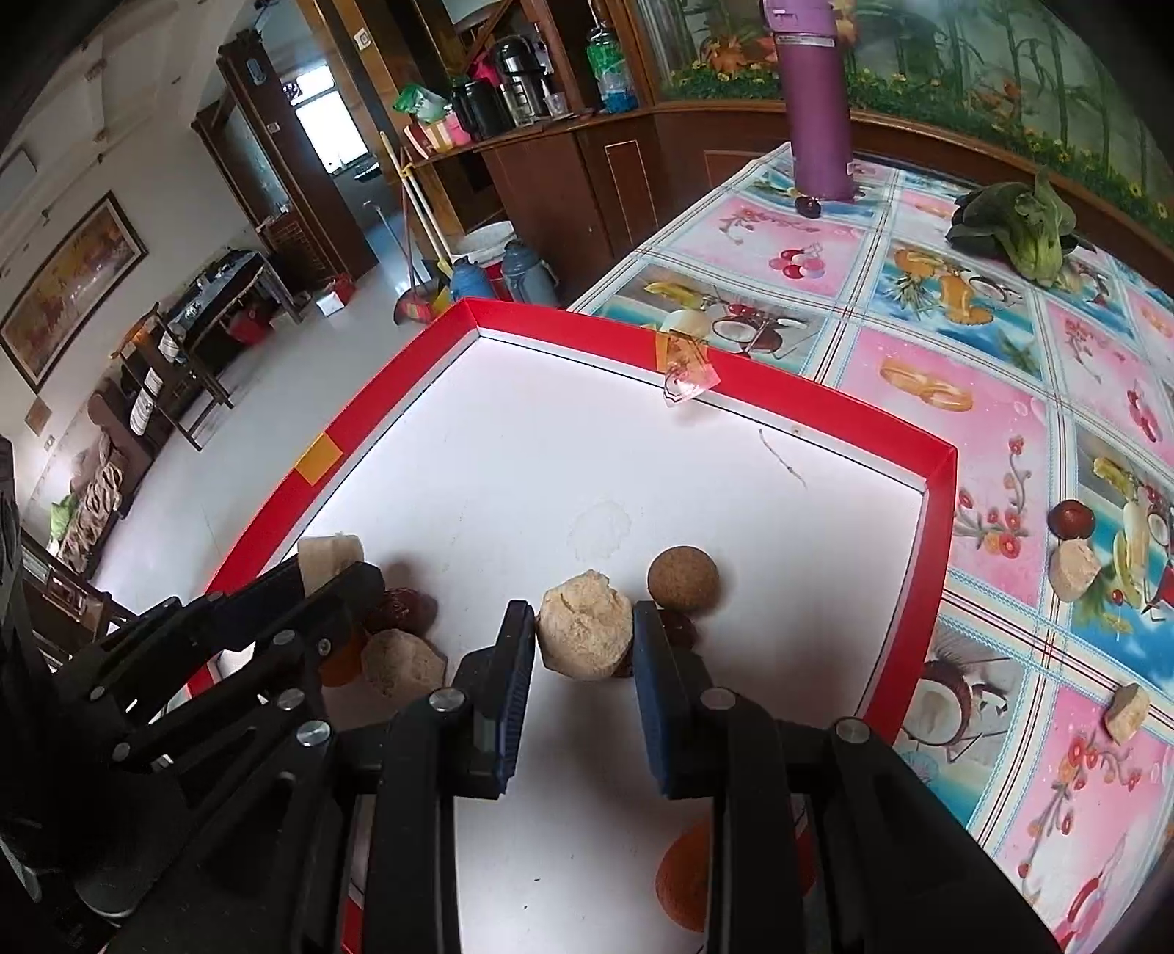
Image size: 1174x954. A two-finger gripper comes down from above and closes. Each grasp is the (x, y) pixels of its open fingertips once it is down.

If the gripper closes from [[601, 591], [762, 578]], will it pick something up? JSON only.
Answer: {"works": true}

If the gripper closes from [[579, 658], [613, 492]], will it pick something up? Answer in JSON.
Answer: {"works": false, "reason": "misses"}

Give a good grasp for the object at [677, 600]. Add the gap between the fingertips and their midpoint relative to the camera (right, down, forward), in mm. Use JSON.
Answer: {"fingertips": [[616, 591], [748, 585]], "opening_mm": 44, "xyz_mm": [33, 31, 145]}

